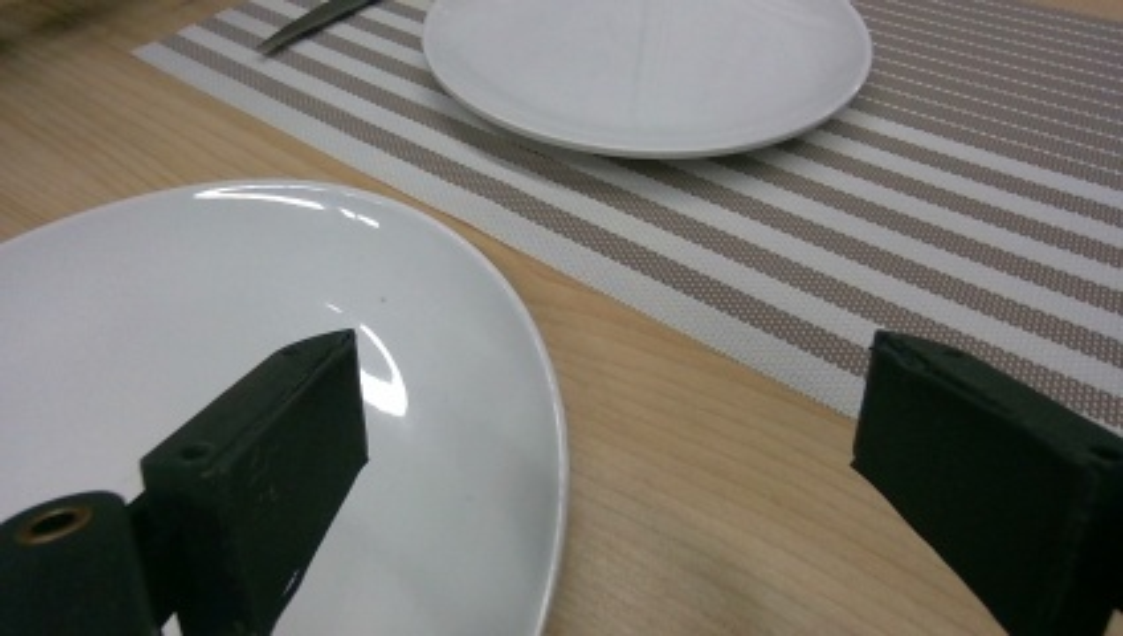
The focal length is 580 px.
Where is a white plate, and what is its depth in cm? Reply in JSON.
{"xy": [626, 78], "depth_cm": 26.1}
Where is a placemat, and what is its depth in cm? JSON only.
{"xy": [923, 221], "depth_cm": 20.7}
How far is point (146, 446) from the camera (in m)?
0.152
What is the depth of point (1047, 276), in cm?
19.0
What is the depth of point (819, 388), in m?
0.167
